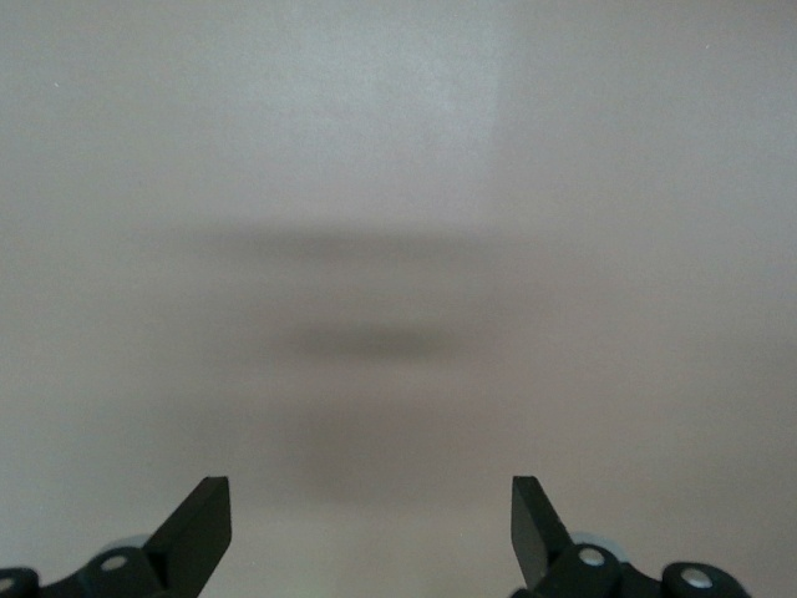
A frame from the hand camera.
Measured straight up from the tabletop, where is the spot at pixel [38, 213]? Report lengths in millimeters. 0
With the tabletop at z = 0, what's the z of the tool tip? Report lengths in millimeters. 324
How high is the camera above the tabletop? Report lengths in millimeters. 464
